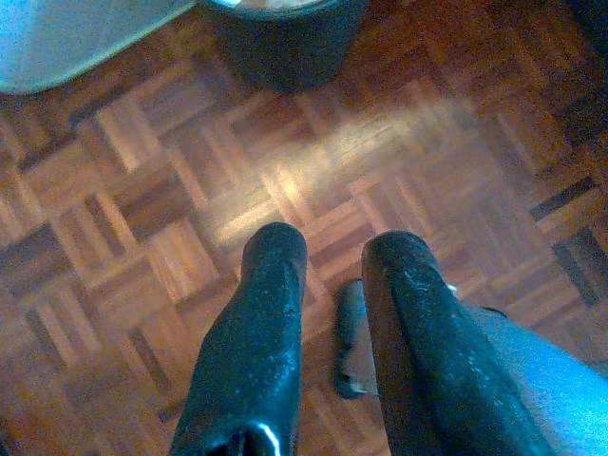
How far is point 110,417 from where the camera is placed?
0.654 m

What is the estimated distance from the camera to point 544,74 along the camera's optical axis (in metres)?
0.648

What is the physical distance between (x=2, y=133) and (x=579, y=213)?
1006 millimetres

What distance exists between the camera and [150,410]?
0.648 metres

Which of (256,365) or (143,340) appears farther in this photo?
(143,340)

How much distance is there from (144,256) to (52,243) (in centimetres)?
17.0

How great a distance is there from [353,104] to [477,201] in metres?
0.265

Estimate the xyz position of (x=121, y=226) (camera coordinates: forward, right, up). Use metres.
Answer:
(0.663, -0.320, 0.001)

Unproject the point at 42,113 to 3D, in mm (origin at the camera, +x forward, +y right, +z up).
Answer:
(675, -465, 199)

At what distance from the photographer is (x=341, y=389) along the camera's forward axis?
61.6 cm

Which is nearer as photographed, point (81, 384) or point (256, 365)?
point (256, 365)

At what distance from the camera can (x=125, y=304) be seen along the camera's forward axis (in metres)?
0.657

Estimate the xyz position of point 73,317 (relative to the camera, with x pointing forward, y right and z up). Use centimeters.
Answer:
(66.3, -40.3, -15.6)

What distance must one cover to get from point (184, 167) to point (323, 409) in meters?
0.470

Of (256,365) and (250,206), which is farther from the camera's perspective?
(250,206)

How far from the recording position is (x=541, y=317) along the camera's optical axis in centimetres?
63.8

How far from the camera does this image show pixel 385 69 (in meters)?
0.656

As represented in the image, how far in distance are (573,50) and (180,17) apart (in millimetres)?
666

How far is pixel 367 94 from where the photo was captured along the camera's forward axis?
65.5 cm

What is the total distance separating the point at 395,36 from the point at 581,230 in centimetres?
45.1

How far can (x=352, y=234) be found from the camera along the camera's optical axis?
2.122 ft
